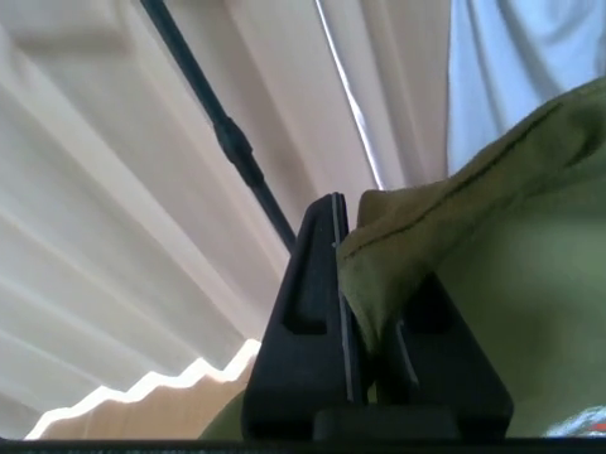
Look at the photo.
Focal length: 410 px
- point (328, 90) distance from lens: 67.9 centimetres.
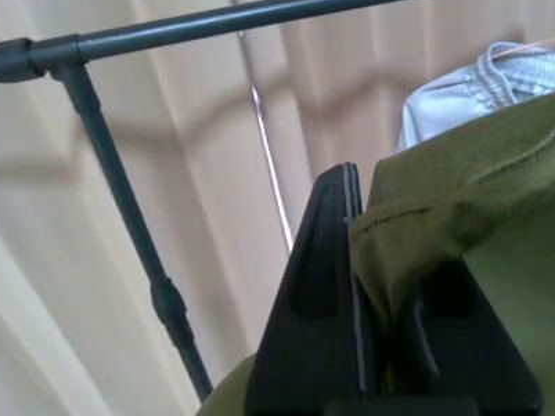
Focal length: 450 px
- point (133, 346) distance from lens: 89.8 centimetres.
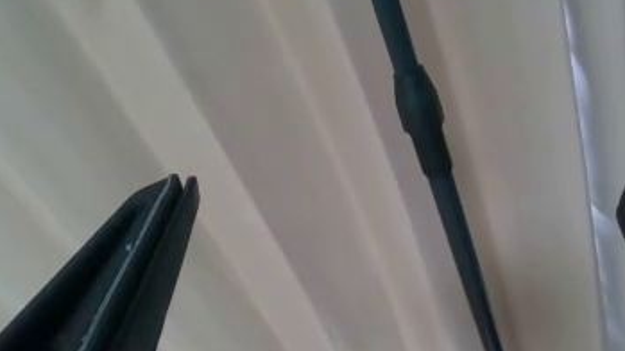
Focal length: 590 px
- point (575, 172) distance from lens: 69.4 centimetres.
